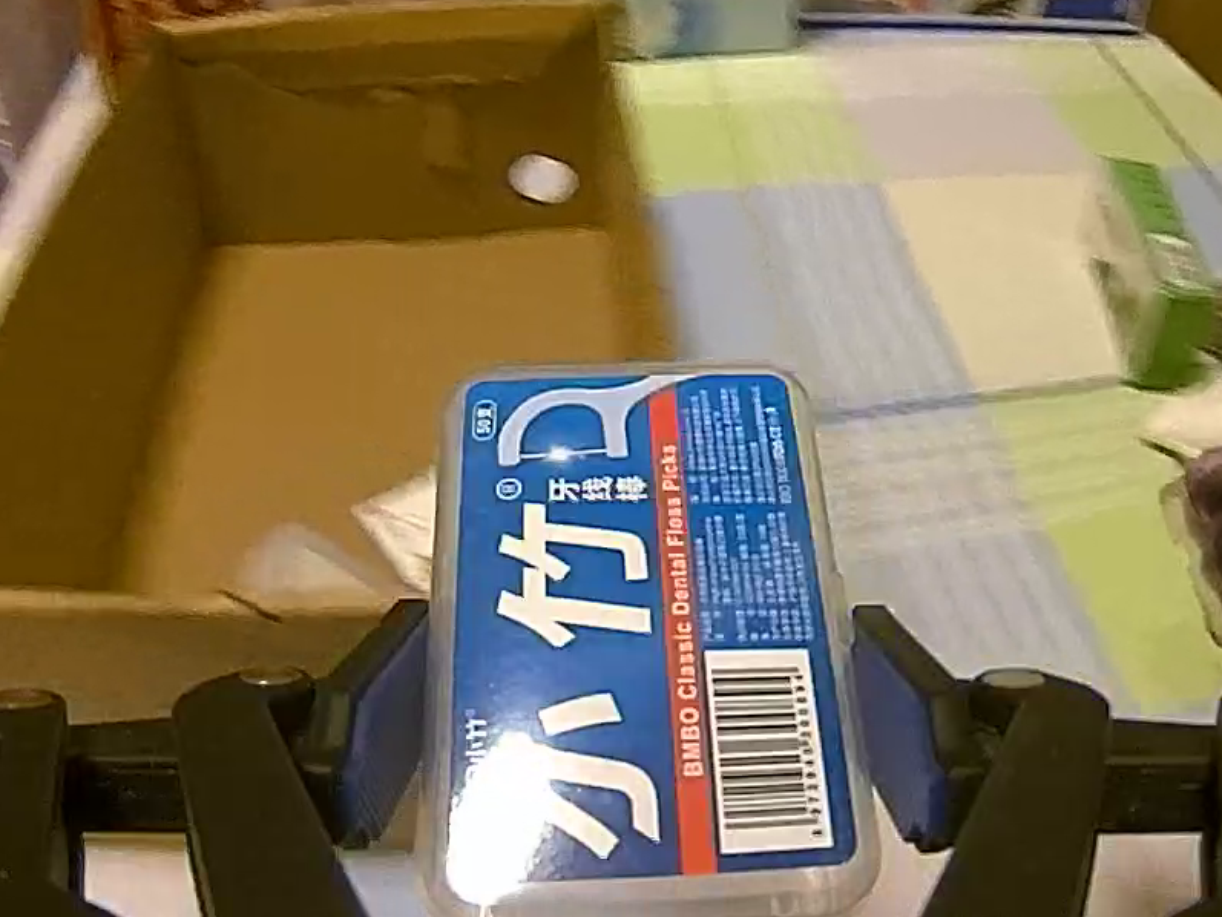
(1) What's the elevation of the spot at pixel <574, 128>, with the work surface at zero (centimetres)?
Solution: about 6 cm
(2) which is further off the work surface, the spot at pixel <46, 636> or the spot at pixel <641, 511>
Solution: the spot at pixel <641, 511>
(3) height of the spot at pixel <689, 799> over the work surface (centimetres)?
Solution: about 22 cm
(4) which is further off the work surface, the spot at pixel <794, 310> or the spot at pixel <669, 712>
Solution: the spot at pixel <669, 712>
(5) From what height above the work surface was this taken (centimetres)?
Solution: about 34 cm
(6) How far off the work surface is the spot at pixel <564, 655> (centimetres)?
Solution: about 22 cm
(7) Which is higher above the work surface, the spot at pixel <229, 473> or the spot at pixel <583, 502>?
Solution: the spot at pixel <583, 502>
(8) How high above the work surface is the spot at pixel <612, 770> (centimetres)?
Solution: about 22 cm
